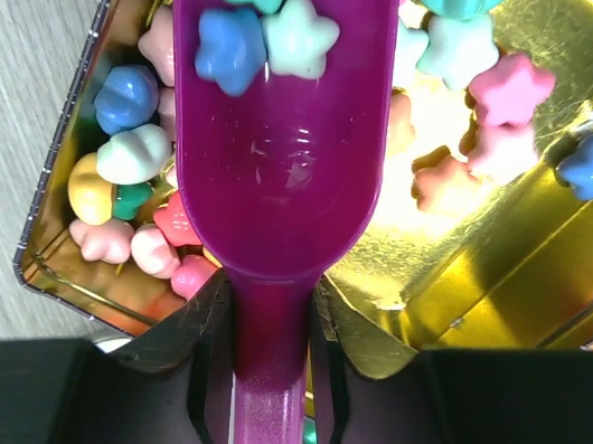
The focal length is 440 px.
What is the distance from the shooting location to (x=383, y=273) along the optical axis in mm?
209

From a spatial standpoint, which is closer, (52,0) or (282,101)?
(282,101)

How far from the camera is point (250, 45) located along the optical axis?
4.46 inches

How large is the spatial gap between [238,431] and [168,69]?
0.123 meters

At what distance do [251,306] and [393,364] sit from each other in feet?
0.181

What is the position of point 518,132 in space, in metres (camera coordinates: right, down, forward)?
(0.082, -0.033, 0.165)

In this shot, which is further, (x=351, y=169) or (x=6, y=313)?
(x=6, y=313)

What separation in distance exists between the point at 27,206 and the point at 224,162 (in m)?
0.103

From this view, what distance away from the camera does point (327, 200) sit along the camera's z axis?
122mm

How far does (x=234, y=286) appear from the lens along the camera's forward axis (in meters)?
0.120

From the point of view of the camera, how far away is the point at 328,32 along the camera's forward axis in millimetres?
116

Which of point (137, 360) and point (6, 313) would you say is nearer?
point (137, 360)

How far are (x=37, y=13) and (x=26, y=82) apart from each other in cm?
2.4

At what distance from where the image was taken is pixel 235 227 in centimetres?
12.0

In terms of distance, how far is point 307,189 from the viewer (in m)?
0.123

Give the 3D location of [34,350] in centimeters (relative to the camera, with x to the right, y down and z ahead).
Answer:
(-2.1, 1.0, 3.4)

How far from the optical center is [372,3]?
0.371ft

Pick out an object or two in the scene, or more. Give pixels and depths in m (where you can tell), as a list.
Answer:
- gold-lined tin (482,264)
- purple scoop (281,162): 0.123 m
